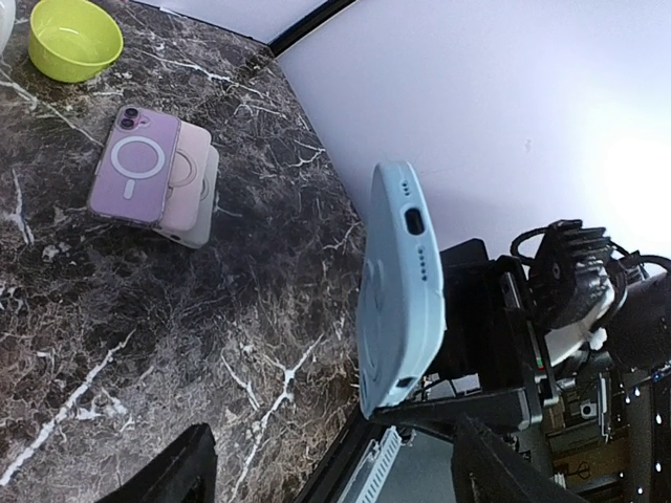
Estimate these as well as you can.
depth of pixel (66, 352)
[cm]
21.6cm or so.

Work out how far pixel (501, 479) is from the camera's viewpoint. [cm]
Roughly 6.2cm from the viewpoint.

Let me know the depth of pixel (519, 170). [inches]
I'd estimate 26.1in.

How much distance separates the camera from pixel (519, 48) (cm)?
Around 59.4cm.

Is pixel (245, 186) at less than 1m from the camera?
yes

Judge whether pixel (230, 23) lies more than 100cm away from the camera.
no

